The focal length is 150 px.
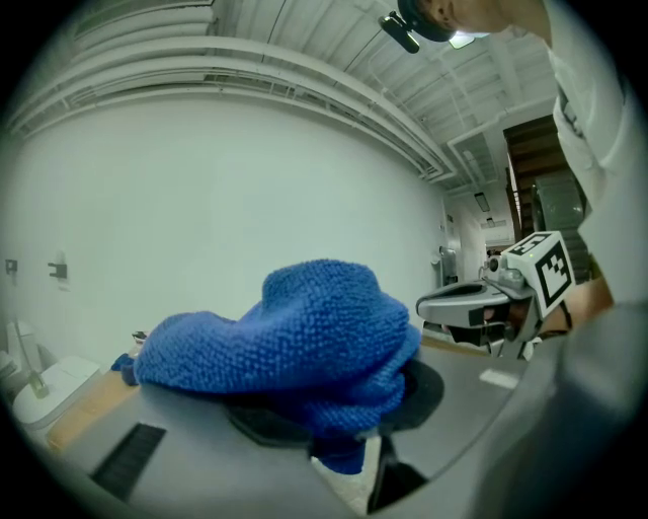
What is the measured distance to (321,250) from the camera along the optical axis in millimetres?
1160

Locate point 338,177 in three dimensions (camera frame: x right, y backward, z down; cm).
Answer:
(11.8, -128.3, -73.4)

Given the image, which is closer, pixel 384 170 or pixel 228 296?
pixel 228 296

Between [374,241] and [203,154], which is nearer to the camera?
[203,154]

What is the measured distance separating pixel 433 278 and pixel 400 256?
928 millimetres

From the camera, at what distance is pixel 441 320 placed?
14.6 centimetres

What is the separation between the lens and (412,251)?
174.2 centimetres

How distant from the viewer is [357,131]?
4.813ft

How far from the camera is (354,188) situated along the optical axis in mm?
1365

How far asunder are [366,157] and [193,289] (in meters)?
1.944

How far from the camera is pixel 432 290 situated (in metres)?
1.970

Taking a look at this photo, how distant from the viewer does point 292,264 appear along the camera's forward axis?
1050mm

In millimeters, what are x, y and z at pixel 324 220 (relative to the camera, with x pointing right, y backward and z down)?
(-9, -1190, -306)

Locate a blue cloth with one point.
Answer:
[295,334]

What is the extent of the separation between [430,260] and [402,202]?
961 millimetres

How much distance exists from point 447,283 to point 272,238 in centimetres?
226.6

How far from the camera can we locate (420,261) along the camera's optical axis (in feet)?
5.993

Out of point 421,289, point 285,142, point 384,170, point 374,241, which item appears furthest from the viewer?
point 421,289
